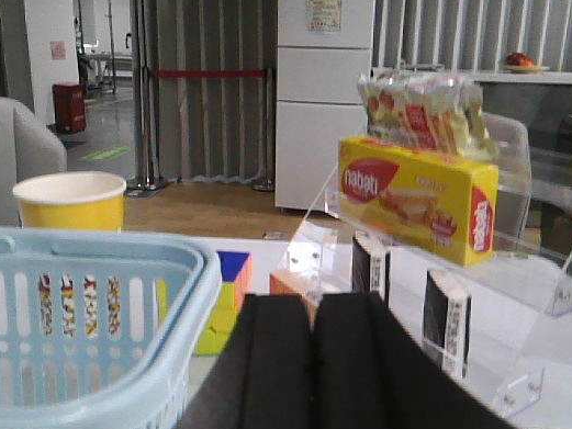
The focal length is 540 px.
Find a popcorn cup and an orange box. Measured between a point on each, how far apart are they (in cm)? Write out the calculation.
Popcorn cup: at (87, 196), depth: about 62.5 cm
Orange box: at (430, 199), depth: about 52.1 cm
Gap across the image: about 37.1 cm
Depth gap = 62.5 - 52.1 = 10.4 cm
Straight-line distance = sqrt(gap across the image^2 + depth gap^2) = sqrt(37.1^2 + 10.4^2) = 38.5 cm
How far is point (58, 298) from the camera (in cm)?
44.7
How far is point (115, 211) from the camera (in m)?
0.601
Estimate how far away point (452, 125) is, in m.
0.543
